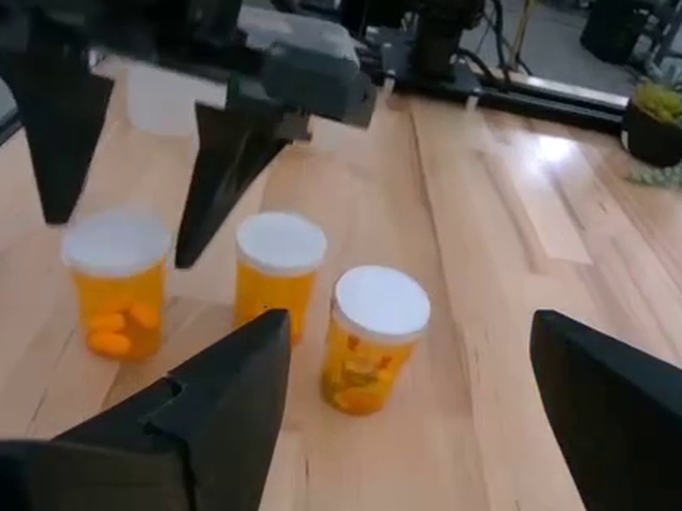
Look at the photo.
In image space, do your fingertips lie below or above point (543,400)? above
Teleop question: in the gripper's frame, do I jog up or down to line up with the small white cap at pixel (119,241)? down
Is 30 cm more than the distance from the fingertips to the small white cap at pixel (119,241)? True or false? true
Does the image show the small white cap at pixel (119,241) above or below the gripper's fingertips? above
